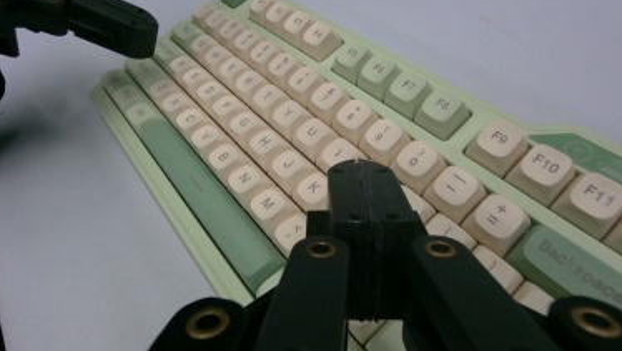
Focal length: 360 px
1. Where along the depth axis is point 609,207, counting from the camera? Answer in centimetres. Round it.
About 12 centimetres from the camera.
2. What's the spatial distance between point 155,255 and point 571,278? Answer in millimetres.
My estimate is 181 millimetres.
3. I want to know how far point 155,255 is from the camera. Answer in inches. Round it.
About 7 inches.
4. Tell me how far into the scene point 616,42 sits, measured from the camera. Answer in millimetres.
Close to 199 millimetres.
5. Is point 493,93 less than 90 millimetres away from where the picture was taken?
nope
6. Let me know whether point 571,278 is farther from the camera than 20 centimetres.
nope
